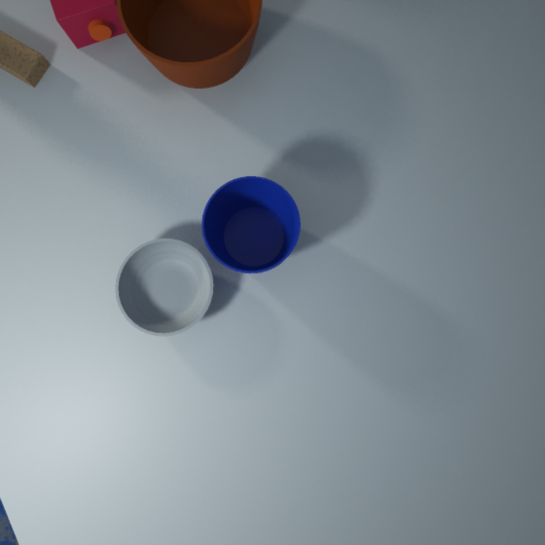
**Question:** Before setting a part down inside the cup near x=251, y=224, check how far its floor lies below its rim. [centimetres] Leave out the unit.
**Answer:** 6

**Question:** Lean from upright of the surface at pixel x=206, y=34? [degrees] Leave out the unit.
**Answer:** 90

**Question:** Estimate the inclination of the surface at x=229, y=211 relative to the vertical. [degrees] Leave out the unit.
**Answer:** 17

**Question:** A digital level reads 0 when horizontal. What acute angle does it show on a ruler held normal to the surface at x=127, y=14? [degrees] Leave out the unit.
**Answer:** 10

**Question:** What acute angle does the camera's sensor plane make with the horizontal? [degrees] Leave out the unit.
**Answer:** 6

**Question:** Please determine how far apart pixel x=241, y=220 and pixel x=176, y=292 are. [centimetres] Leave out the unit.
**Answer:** 10

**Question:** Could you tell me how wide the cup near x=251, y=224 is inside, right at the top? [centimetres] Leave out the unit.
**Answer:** 9

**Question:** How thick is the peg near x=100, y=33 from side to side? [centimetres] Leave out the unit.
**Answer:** 2

